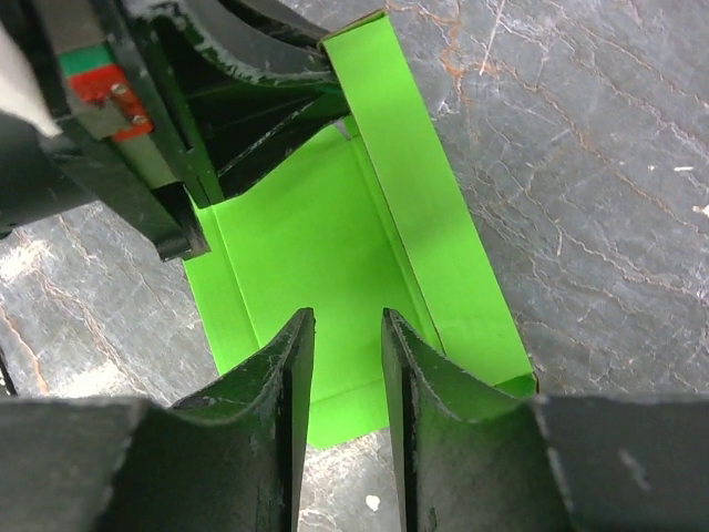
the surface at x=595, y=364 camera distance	7.6 inches
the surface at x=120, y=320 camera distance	9.2 inches
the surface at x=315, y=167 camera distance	8.6 inches
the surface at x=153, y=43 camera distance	3.0 inches
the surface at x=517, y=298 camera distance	7.9 inches
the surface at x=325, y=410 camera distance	8.2 inches
